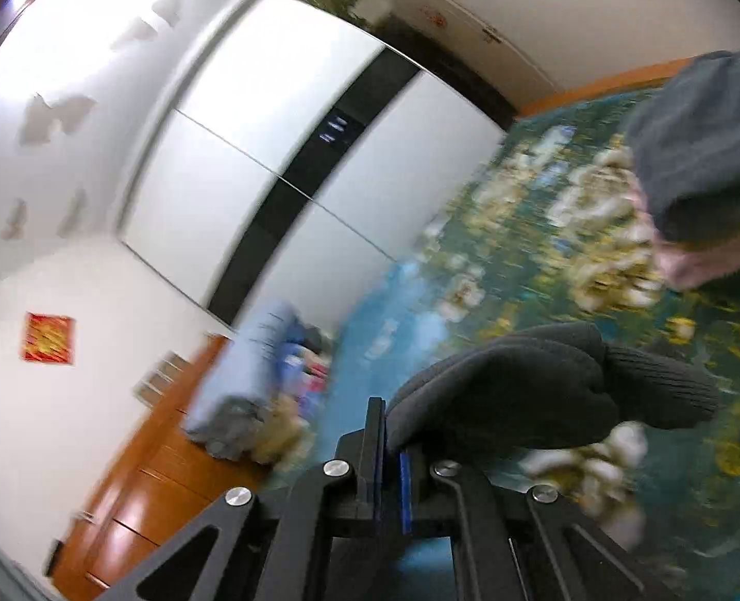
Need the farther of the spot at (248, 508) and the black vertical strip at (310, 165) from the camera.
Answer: The black vertical strip at (310, 165).
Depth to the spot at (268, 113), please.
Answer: About 5.3 feet.
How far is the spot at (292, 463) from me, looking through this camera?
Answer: About 3.4 feet.
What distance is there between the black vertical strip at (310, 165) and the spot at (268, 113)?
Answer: About 1.5 feet.
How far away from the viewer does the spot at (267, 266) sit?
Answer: About 6.4 feet.
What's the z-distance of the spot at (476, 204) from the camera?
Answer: About 3.4 feet.
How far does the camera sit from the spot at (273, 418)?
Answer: About 3.6 feet.
